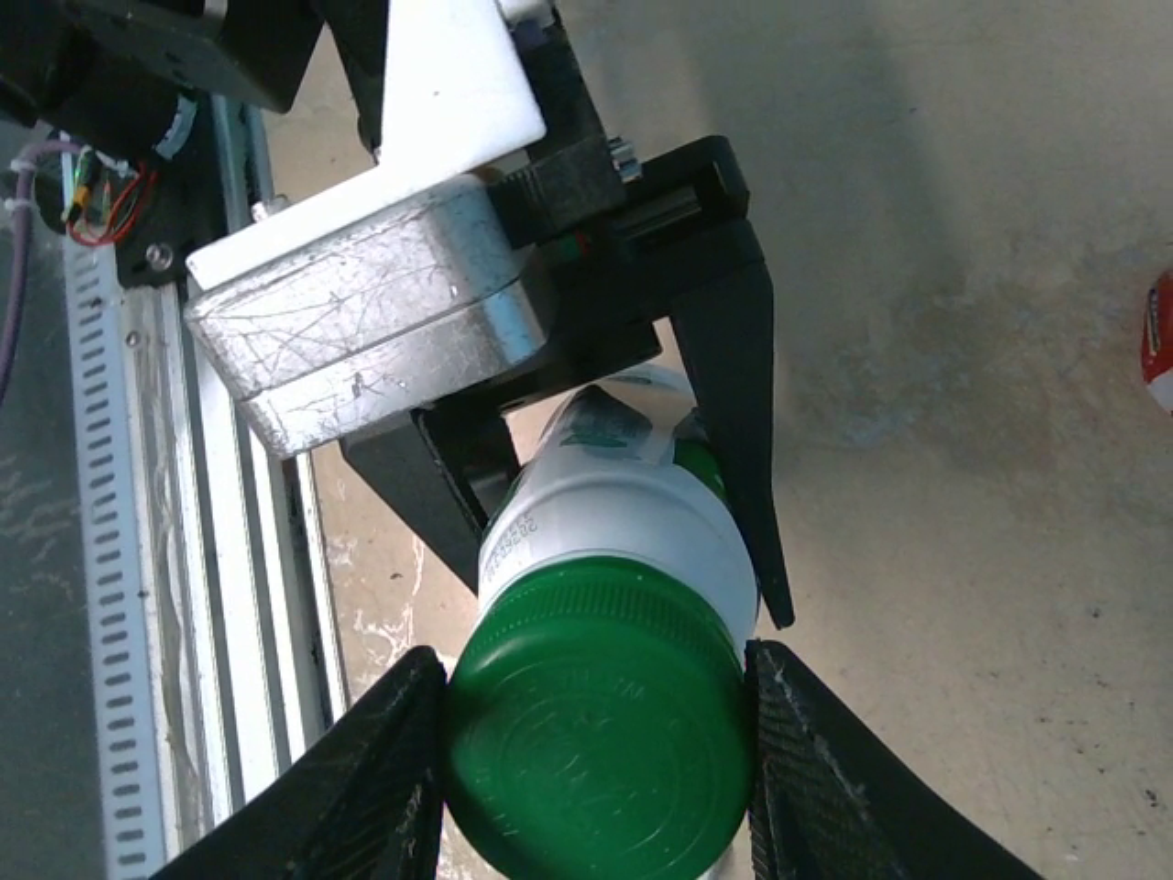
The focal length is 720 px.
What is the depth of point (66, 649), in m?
0.39
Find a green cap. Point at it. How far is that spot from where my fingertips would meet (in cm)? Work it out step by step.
Where the fingertips would meet: pixel (597, 680), depth ≈ 9.6 cm
Green cap: pixel (600, 747), depth ≈ 8.7 cm
Forward = object depth - fingertip depth = 8.7 - 9.6 = -0.9 cm
Right of the fingertips ≈ 0.0 cm
Down from the fingertips ≈ 0.5 cm
Distance = √(forward² + right² + down²) = √((-0.9)² + 0.0² + 0.5²) = 1.0 cm
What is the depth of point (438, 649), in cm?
32.8
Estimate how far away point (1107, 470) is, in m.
0.26
